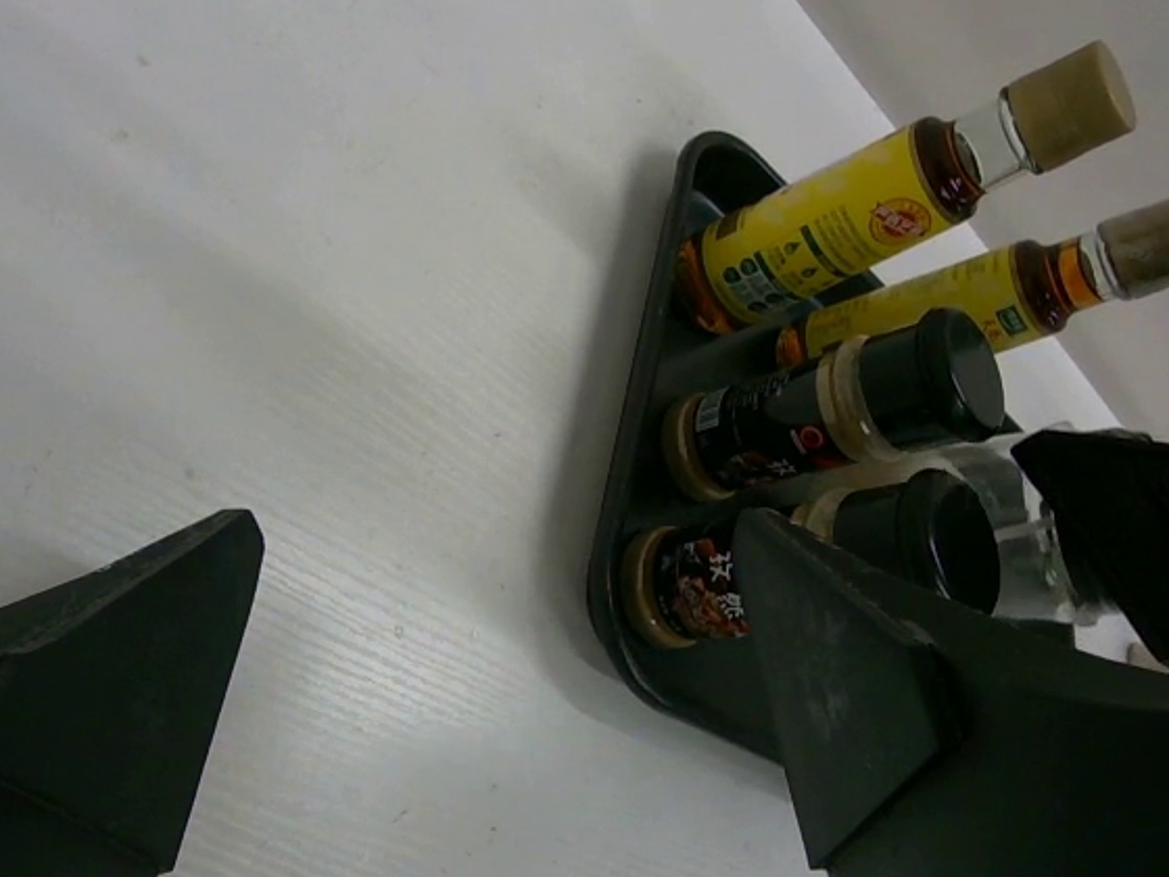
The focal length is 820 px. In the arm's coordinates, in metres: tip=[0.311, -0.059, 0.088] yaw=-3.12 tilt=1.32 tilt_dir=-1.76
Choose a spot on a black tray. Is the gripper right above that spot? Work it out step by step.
Black tray: pixel (708, 685)
Where the gripper would land: (308, 587)
Offset right in the image ≈ 0.151 m
Offset up in the image ≈ -0.017 m
Image right, in the arm's axes = (cos(yaw), sin(yaw)) = (cos(-3.12), sin(-3.12)) = (-1.000, -0.022)
Image up, in the arm's axes = (-sin(yaw), cos(yaw)) = (0.022, -1.000)
Move = offset right * image right + offset up * image up = 0.151 * (-1.000, -0.022) + (-0.017) * (0.022, -1.000) = (-0.151, 0.014) m
New position = tip + move = (0.311, -0.059) + (-0.151, 0.014) = (0.160, -0.045) m
Distance to move = sqrt((-0.151)^2 + 0.014^2) = 0.152 m
Lined up (within 0.02 m)? 0.152 >= 0.02, so no
